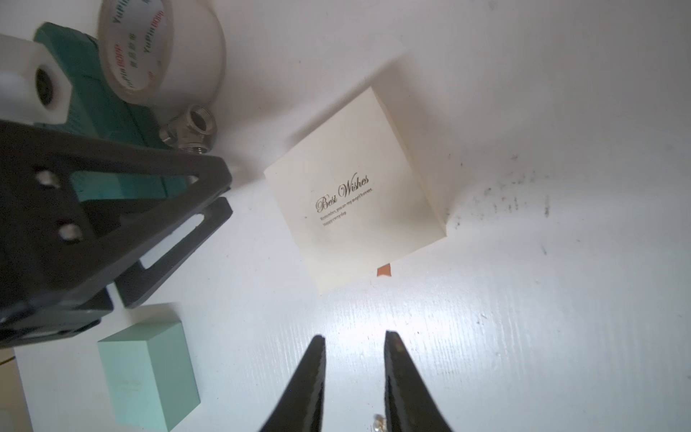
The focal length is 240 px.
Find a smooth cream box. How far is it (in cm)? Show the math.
Location: (361, 216)
Opposite edges: (317, 128), (384, 264)
Span in the image = sqrt((384 - 317)^2 + (264 - 128)^2) = 152 px
Actual span ≈ 8.6 cm
Depth = focal length * actual span / span in the image = 240 * 8.6 / 152 = 13.6 cm
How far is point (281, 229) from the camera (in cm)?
20.1
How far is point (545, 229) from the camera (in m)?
0.143
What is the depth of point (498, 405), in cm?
16.2
